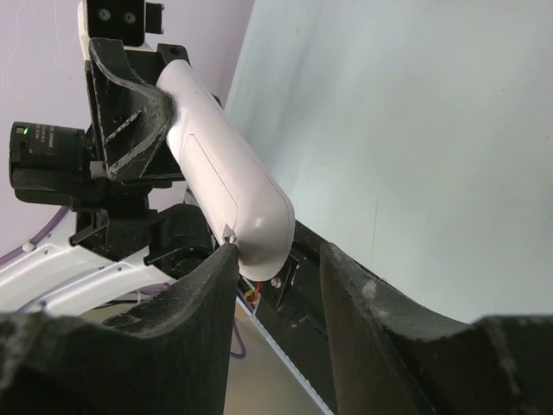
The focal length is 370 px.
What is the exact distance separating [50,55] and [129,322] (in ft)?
2.220

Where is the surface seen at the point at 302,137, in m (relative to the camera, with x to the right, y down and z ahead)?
(0.035, -0.093, 0.490)

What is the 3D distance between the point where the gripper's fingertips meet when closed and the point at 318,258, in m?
0.298

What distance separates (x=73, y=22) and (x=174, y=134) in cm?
55.1

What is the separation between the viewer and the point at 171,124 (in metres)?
0.195

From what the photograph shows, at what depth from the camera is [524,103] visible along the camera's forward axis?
271mm

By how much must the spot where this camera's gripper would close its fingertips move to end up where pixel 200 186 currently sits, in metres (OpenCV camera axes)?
(-0.036, -0.028, 0.024)

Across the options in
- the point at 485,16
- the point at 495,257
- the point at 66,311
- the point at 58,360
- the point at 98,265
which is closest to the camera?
the point at 58,360

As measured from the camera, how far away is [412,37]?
0.361 metres

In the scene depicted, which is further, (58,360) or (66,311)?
(66,311)

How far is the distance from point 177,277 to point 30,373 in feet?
1.468

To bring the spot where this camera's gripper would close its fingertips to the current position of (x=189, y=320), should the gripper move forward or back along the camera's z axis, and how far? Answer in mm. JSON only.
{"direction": "back", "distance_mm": 76}

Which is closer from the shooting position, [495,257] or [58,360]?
[58,360]

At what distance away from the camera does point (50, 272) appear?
1.326 ft

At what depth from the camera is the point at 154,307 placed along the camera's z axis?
83 millimetres

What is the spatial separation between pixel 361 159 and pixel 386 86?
78mm

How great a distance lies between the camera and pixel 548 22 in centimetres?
26.5

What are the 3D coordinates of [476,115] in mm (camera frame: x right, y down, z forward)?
(163, -75, 300)

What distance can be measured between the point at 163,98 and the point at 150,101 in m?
0.014

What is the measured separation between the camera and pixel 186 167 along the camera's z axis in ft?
0.609

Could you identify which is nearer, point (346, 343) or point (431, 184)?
point (346, 343)

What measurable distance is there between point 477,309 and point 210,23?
660 millimetres

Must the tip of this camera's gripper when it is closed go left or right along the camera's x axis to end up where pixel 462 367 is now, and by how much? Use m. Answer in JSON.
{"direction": "right", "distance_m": 0.019}

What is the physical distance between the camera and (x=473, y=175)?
0.295 metres

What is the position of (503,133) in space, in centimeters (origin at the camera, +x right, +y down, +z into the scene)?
(17.3, -5.7, 28.0)

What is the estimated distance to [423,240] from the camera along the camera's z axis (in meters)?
0.325

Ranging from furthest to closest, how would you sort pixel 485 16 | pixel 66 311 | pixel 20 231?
pixel 20 231 > pixel 66 311 > pixel 485 16
